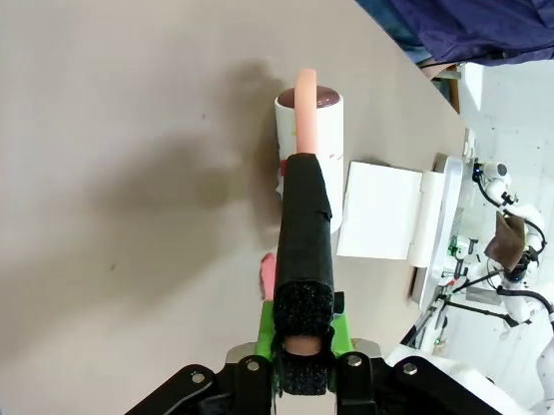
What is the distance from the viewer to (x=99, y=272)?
0.540 feet

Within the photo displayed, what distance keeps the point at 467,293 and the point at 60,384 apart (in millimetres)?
2849

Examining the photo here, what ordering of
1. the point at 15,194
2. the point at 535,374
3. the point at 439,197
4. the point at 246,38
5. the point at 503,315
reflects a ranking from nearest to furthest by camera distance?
the point at 15,194 → the point at 246,38 → the point at 439,197 → the point at 503,315 → the point at 535,374

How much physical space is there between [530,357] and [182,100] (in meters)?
4.180

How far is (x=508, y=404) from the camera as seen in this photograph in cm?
80.6

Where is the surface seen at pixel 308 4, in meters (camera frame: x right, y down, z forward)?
(0.025, -0.165, 0.260)

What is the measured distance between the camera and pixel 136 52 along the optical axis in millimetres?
157

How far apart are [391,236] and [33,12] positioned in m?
0.375

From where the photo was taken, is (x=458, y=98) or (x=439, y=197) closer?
(x=439, y=197)

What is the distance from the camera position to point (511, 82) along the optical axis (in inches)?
119.58

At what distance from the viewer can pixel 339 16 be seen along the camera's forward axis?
30.2 centimetres

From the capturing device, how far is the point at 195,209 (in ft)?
0.693

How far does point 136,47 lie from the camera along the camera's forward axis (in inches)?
6.16

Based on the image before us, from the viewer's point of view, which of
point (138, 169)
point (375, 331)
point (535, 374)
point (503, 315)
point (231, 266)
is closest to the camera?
point (138, 169)

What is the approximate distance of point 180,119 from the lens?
189mm

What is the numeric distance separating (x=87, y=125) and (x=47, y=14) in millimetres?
55

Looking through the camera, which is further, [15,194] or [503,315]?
[503,315]

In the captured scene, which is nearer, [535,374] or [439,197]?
[439,197]

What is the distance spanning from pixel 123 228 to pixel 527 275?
1.185 m

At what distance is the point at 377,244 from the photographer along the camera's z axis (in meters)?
0.385

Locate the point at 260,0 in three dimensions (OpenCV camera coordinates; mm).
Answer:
(-12, -140, 217)

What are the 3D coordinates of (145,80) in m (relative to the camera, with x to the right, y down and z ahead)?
(-0.066, -0.064, 0.166)

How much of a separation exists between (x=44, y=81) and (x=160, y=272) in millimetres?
121
